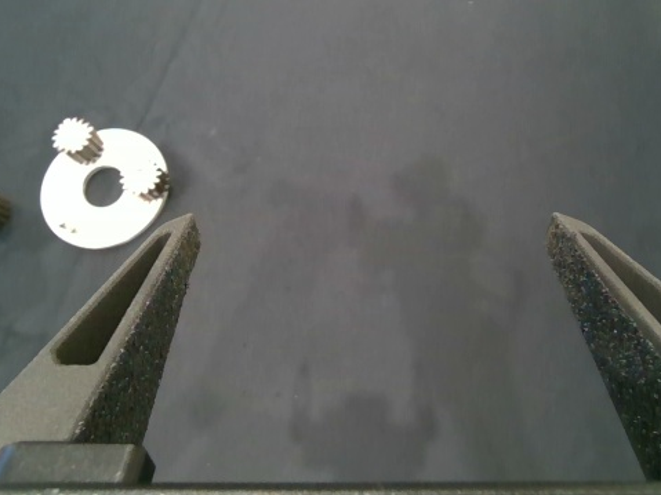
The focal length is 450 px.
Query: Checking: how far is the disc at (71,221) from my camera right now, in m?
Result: 0.480 m
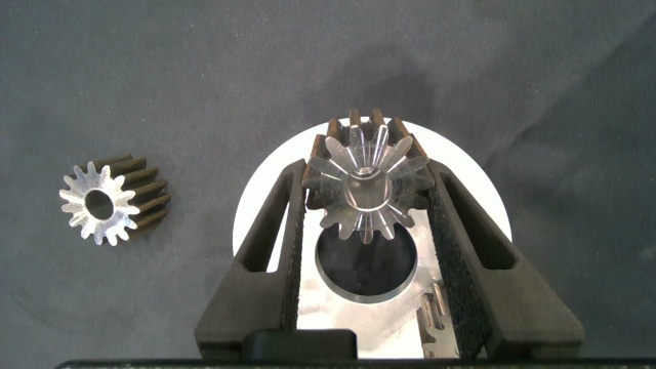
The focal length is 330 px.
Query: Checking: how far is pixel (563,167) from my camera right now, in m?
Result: 0.149 m
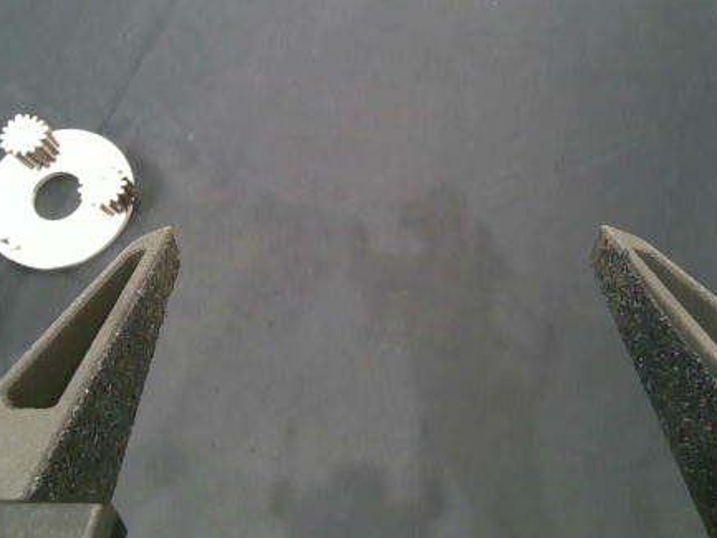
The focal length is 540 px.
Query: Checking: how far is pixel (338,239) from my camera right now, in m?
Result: 0.484 m
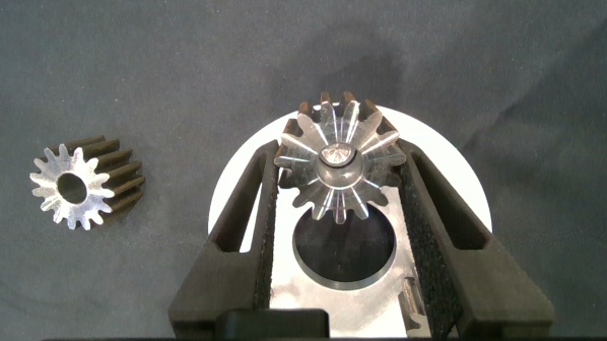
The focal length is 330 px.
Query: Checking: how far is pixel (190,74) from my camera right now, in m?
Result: 0.158 m
